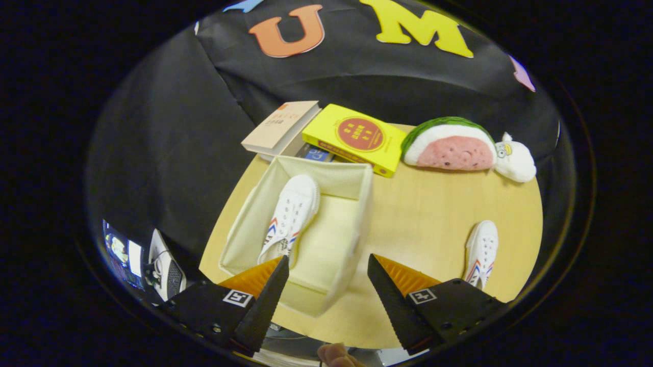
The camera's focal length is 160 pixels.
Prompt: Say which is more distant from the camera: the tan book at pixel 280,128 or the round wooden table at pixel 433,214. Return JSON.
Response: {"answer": "tan book"}

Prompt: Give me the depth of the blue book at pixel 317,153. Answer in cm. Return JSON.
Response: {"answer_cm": 46.1}

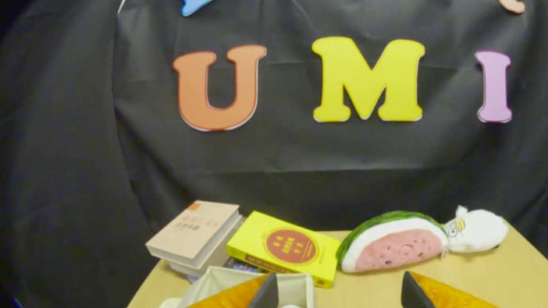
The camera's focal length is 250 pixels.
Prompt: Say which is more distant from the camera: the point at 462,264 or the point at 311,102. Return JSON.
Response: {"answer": "point at 311,102"}

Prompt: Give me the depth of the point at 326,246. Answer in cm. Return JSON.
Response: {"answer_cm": 58.9}

